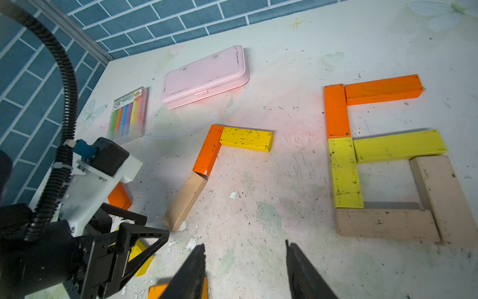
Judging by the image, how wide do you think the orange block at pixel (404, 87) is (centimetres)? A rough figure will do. Around 3 centimetres
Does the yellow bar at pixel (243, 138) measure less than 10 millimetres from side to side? No
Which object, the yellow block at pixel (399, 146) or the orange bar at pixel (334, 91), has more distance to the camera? The orange bar
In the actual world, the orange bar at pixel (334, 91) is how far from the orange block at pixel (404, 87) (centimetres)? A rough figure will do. Around 9 centimetres
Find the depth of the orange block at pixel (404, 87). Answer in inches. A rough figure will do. Around 9 inches
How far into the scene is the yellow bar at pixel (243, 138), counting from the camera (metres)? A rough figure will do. Around 0.29 metres
